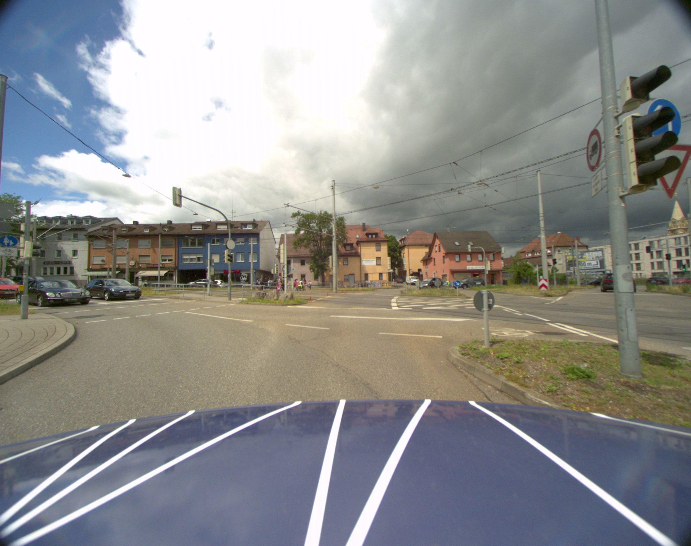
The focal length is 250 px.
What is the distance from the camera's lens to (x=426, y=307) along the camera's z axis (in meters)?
12.9

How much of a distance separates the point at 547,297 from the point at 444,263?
1293 inches

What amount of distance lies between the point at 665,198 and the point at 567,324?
22.4 ft

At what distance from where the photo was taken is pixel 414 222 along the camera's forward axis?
16230 mm

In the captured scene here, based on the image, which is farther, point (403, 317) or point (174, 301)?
point (174, 301)

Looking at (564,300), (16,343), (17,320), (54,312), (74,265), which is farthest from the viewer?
(74,265)

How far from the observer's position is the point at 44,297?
12627 millimetres

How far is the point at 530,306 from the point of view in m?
13.2

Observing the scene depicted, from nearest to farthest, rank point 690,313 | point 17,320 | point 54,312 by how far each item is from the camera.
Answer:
point 17,320 < point 690,313 < point 54,312

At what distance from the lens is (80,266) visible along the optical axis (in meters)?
43.7

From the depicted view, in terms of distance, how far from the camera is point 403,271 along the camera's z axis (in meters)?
75.7

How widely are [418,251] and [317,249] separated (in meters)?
40.5

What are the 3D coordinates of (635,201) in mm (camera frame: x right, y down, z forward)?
(3144, -769, 2757)

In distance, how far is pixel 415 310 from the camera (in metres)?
11.9

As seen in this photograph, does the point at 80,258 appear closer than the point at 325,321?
No

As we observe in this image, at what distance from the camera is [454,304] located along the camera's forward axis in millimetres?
14210

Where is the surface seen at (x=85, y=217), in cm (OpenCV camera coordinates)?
(-4717, -1005, 4547)

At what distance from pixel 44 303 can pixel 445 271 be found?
4904 cm

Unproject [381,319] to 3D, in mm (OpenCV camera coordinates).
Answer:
(1386, 1775, 9569)

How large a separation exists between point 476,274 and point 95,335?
49.7 metres

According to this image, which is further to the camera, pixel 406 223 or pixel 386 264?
pixel 386 264

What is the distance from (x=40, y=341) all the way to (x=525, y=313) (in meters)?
15.8

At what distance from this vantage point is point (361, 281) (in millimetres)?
45193
